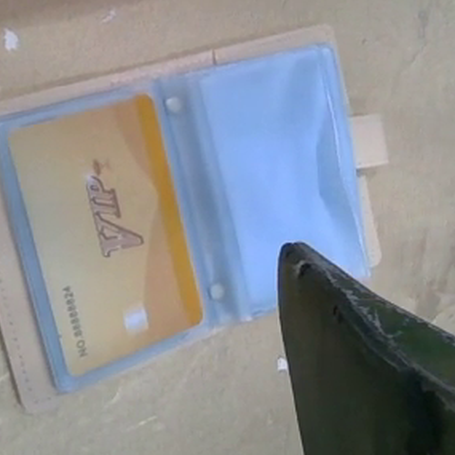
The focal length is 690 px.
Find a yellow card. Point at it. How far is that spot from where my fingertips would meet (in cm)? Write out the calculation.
Where the fingertips would meet: pixel (122, 260), depth ≈ 14.8 cm
Yellow card: pixel (90, 157), depth ≈ 24.1 cm
Forward = object depth - fingertip depth = 24.1 - 14.8 = 9.3 cm
Right of the fingertips ≈ -1.6 cm
Down from the fingertips ≈ -2.0 cm
Straight-line distance = sqrt(forward^2 + right^2 + down^2) = sqrt(9.3^2 + (-1.6)^2 + (-2.0)^2) = 9.6 cm
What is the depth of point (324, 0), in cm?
28.6
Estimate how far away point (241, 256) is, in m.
0.26
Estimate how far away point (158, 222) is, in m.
0.25
